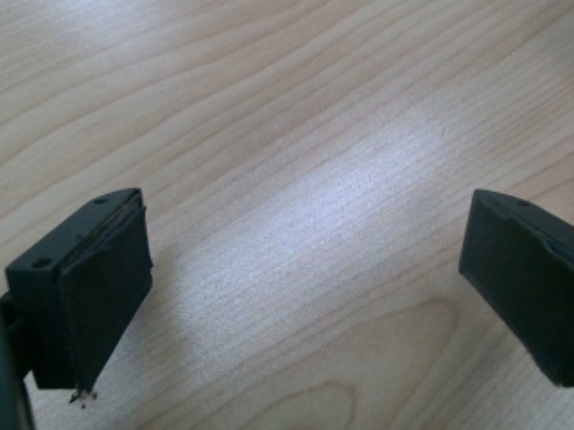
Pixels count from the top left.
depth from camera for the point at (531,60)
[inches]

About 5.8 in.

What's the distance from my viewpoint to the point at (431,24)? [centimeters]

About 15.5 cm.

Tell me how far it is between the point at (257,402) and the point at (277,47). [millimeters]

About 120 mm.

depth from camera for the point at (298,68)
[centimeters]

About 14.1 cm.

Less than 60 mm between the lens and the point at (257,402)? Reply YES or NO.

NO.

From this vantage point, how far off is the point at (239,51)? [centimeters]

About 14.4 cm.

